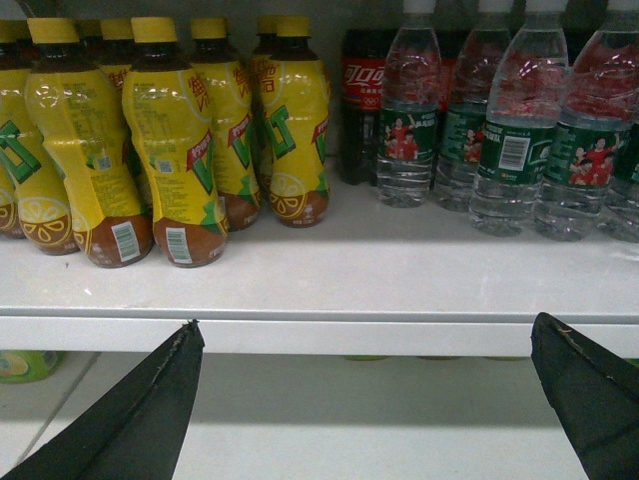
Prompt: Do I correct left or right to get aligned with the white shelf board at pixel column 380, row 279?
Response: right

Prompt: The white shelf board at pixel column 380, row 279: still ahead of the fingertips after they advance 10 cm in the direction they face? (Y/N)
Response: Y

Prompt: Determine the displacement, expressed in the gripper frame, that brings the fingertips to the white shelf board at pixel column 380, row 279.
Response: 4.1 cm to the right, 13.8 cm down and 22.4 cm forward

